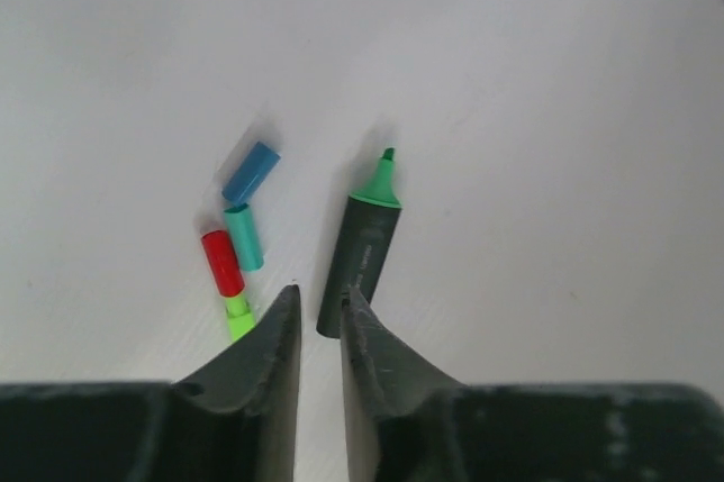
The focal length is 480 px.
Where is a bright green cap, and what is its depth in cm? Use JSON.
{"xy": [374, 194], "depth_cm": 23.0}
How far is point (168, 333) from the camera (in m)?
0.24
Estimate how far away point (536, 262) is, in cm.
27.7
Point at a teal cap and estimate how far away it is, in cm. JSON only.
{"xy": [238, 218], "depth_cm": 21.9}
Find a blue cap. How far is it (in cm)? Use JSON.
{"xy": [259, 162], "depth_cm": 21.7}
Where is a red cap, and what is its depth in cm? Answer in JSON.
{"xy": [216, 241], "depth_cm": 22.3}
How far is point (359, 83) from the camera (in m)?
0.22
